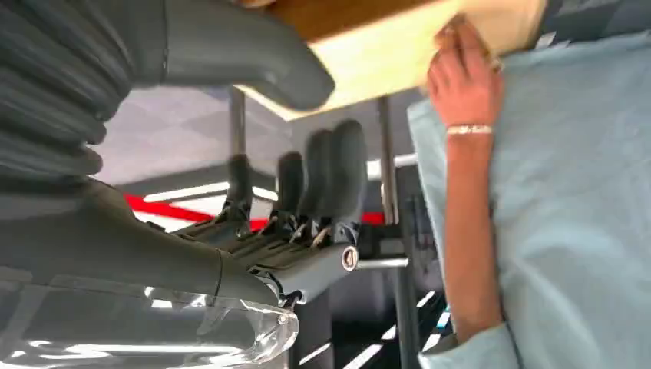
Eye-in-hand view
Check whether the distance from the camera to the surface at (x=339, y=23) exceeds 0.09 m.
Yes.
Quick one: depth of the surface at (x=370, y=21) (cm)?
The camera is 21.9 cm from the surface at (x=370, y=21).
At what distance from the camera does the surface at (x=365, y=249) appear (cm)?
Close to 109.1 cm.
